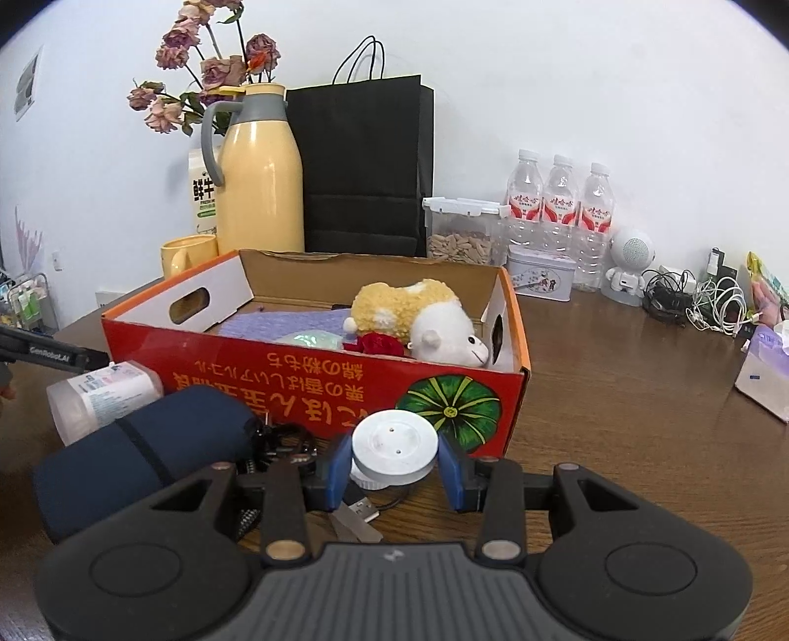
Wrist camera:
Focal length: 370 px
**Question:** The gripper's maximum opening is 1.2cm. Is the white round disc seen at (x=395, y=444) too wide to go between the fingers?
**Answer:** yes

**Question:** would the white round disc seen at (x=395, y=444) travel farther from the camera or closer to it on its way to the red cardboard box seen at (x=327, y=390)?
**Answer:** farther

